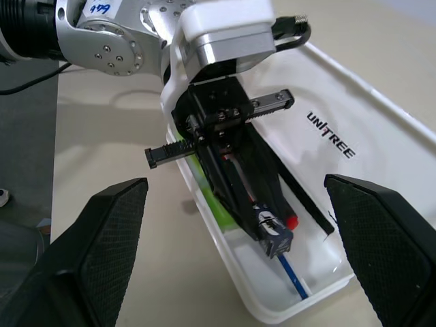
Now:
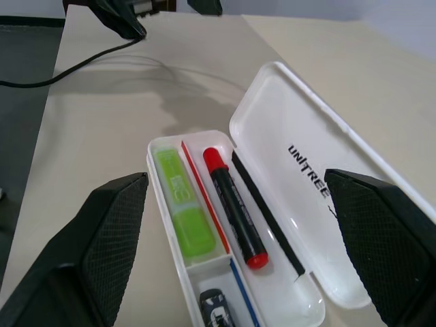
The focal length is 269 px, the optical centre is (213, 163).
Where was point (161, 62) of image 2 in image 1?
hidden
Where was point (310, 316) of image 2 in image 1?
[342, 269]
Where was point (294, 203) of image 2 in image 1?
[317, 168]
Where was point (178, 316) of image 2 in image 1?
[221, 278]
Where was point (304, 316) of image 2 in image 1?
[337, 270]
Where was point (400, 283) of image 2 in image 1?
on the gripper
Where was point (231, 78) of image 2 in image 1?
hidden
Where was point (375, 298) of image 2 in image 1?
on the gripper
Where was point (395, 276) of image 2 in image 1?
on the gripper
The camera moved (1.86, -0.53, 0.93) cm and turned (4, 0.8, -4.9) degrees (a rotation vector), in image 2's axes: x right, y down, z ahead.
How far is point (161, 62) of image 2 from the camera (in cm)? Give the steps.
Same point in image 1: hidden, so can't triangulate
Estimated depth ≈ 41.8 cm
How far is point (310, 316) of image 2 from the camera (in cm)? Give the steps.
Same point in image 1: (342, 269)
Lens distortion: small
Without the rotation = (342, 269) rotated by (-4, -0.8, 4.9) degrees = (331, 301)
Parallax in x = 331 − 310 = 21 px
Pixels from centre = 331 − 213 = 118 px
Depth = (focal length × move right − pixels from centre × move ahead) ÷ parallax = (269 × 1.86 − 118 × 0.93) ÷ 21 = (500.34 − 109.74) ÷ 21 = 390.6 ÷ 21 = 18.6 cm
